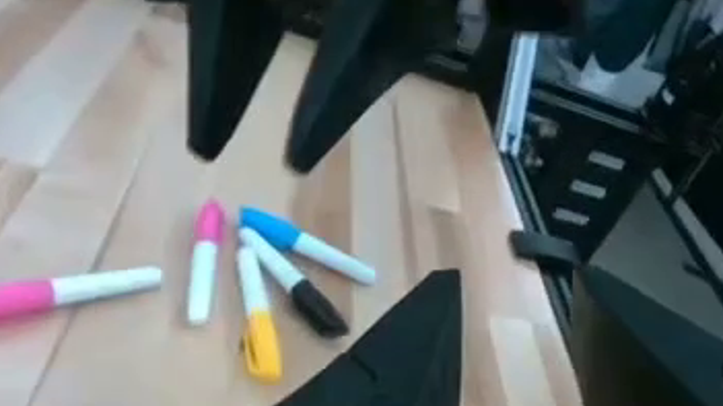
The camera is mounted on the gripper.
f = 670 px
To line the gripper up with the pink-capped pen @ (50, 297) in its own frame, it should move 19 cm left and 9 cm down.
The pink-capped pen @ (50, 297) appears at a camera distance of 29 cm.
